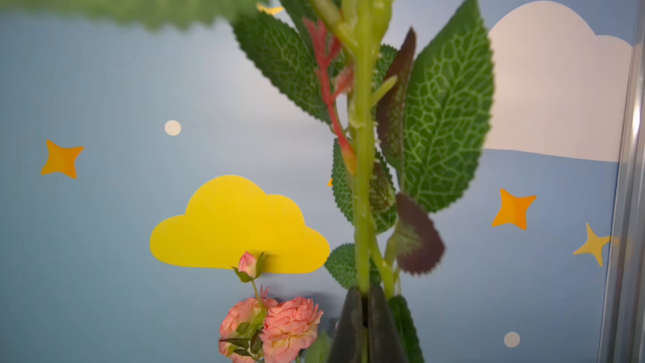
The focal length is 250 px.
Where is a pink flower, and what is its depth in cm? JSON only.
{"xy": [293, 319], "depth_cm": 29.0}
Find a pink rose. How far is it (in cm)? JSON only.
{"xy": [247, 262], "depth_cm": 32.4}
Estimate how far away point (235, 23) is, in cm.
8.0
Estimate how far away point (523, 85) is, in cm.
37.6
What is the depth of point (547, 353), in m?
0.407
